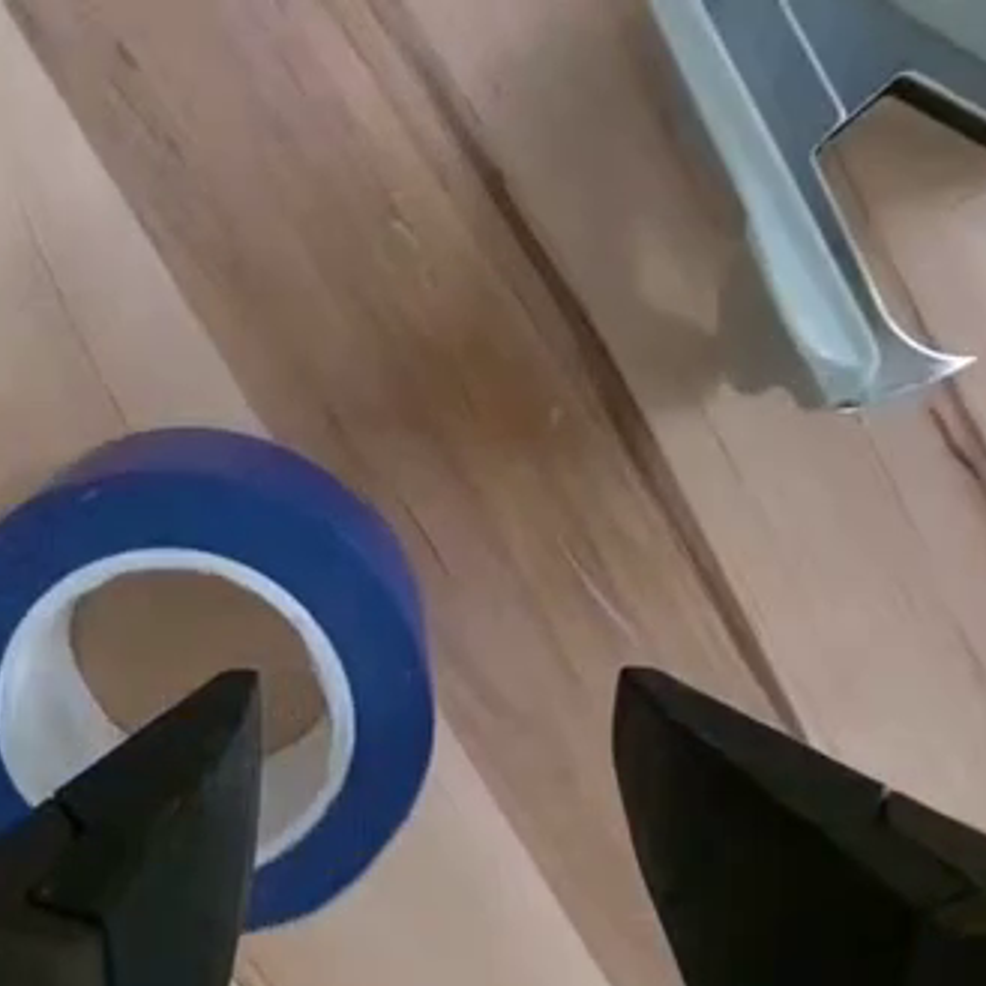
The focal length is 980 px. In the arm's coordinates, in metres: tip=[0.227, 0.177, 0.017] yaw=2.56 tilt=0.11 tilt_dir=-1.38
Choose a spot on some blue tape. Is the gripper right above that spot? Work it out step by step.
Blue tape: pixel (388, 648)
Spot straight below the gripper: (455, 612)
Error right in the picture ≈ -0.008 m
Error up in the picture ≈ 0.007 m (measured parallel to the ground, though from here the point appears below the landing spot)
Picture right, in the arm's axes = (cos(yaw), sin(yaw)) = (cos(2.56), sin(2.56)) = (-0.836, 0.549)
Picture up, in the arm's axes = (-sin(yaw), cos(yaw)) = (-0.549, -0.836)
Move = error right · picture right + error up · picture up = -0.008 · (-0.836, 0.549) + 0.007 · (-0.549, -0.836) = (0.003, -0.010) m
Target = tip + move = (0.227, 0.177) + (0.003, -0.010) = (0.230, 0.167) m
Distance to move = √(0.003² + (-0.010)²) = 0.010 m
Lined up (within 0.02 m)? 0.010 < 0.02, so yes
